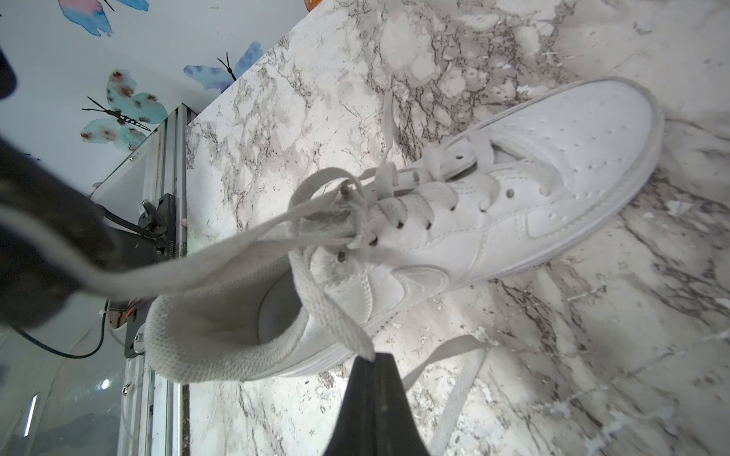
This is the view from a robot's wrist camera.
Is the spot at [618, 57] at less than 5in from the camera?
No
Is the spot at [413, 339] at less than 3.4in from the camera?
No
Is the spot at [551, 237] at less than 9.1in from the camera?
Yes
